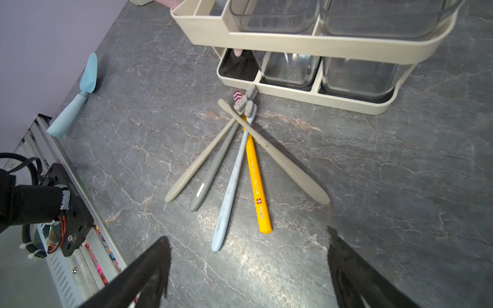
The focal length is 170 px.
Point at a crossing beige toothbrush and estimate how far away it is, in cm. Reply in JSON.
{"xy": [305, 182], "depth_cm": 19.3}
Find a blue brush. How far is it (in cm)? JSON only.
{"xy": [64, 120], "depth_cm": 38.5}
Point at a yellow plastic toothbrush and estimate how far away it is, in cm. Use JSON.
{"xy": [257, 187], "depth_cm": 21.0}
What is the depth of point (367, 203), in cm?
17.7
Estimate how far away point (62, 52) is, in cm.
43.7
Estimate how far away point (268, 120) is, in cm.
23.6
